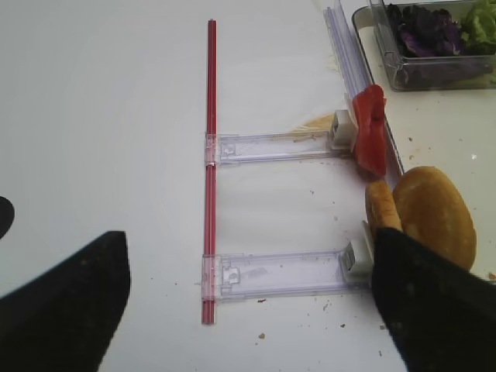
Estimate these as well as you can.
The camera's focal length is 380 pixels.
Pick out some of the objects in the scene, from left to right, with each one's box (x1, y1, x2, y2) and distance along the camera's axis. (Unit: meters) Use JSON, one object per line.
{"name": "red rod", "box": [202, 19, 217, 324], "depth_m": 0.314}
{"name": "red pepper piece", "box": [353, 84, 386, 177], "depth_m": 0.345}
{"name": "white cutting board", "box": [358, 26, 496, 279], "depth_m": 0.406}
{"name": "round bread bun", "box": [365, 181, 401, 237], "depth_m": 0.264}
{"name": "clear plastic container", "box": [369, 0, 496, 91], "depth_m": 0.428}
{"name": "purple lettuce", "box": [388, 4, 465, 57], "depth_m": 0.459}
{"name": "round bread bun", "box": [393, 167, 477, 270], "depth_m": 0.269}

